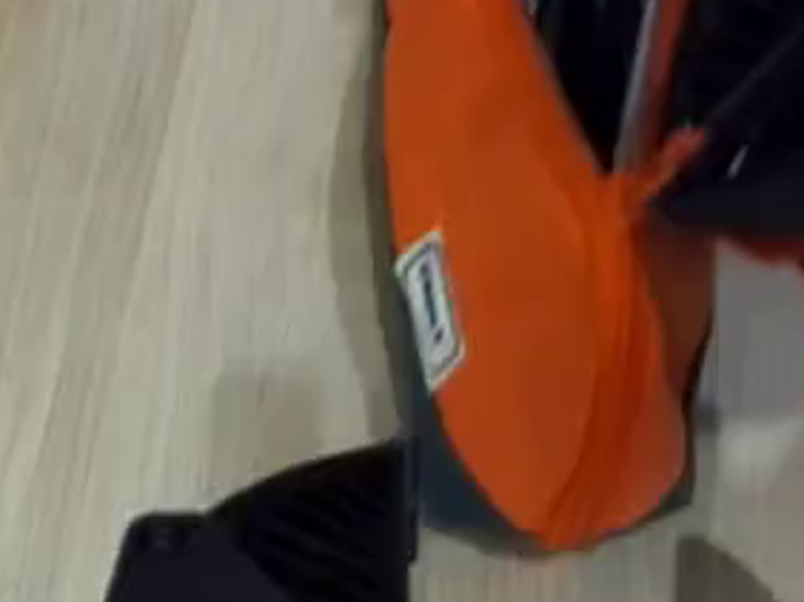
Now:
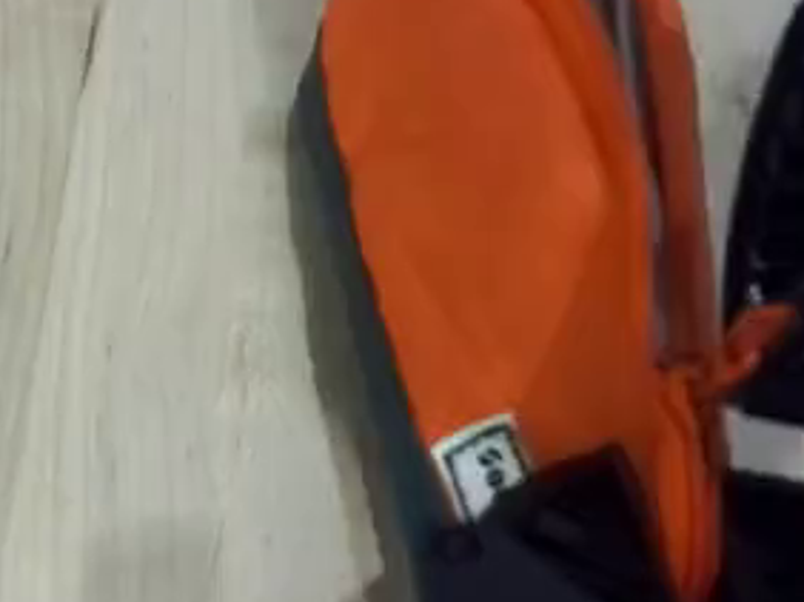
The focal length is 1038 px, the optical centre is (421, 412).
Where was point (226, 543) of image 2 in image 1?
[292, 334]
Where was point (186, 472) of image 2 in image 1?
[265, 276]
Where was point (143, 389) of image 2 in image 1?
[236, 208]
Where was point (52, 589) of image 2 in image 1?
[156, 356]
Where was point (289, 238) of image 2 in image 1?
[366, 90]
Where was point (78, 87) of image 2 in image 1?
out of view
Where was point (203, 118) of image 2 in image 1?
out of view
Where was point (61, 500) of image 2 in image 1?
[166, 290]
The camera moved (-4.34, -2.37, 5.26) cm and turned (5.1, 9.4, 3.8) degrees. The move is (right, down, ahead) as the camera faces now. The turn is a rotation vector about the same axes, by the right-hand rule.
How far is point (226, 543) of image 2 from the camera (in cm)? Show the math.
Same point in image 1: (292, 334)
Lens distortion: small
Corrected for the turn = (292, 334) rotated by (-5.1, -9.4, -3.8) degrees = (112, 440)
Disparity in x = 112 − 226 = -114 px
Pixels from centre = 112 − 421 = -309 px
Depth = (focal length × move right − pixels from centre × move ahead) ÷ disparity = (1038 × (-4.34) − (-309) × 5.26) ÷ (-114) = (-4504.92 − (-1625.34)) ÷ (-114) = -2879.58 ÷ (-114) = 25.3 cm
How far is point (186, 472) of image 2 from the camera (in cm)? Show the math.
Same point in image 1: (265, 276)
Lens distortion: small
Corrected for the turn = (265, 276) rotated by (-5.1, -9.4, -3.8) degrees = (81, 382)
Disparity in x = 81 − 186 = -105 px
Pixels from centre = 81 − 421 = -340 px
Depth = (focal length × move right − pixels from centre × move ahead) ÷ disparity = (1038 × (-4.34) − (-340) × 5.26) ÷ (-105) = (-4504.92 − (-1788.4)) ÷ (-105) = -2716.52 ÷ (-105) = 25.9 cm
